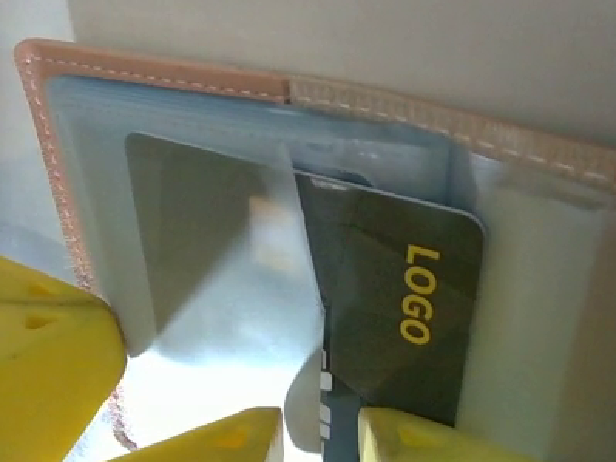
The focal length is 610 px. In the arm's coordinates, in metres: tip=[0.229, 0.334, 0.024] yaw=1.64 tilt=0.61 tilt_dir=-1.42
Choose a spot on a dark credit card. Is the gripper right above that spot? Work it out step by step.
Dark credit card: pixel (399, 258)
Going straight down, the gripper lands at: (339, 422)
Error right in the picture ~ 0.007 m
Error up in the picture ~ 0.034 m
Picture right, in the arm's axes = (cos(yaw), sin(yaw)) = (cos(1.64), sin(1.64)) = (-0.069, 0.998)
Picture up, in the arm's axes = (-sin(yaw), cos(yaw)) = (-0.998, -0.069)
Move = error right * picture right + error up * picture up = 0.007 * (-0.069, 0.998) + 0.034 * (-0.998, -0.069) = (-0.034, 0.005) m
Target = tip + move = (0.229, 0.334) + (-0.034, 0.005) = (0.195, 0.339) m
Distance to move = sqrt((-0.034)**2 + 0.005**2) = 0.034 m
Lined up (within 0.02 m)? 0.034 >= 0.02, so no
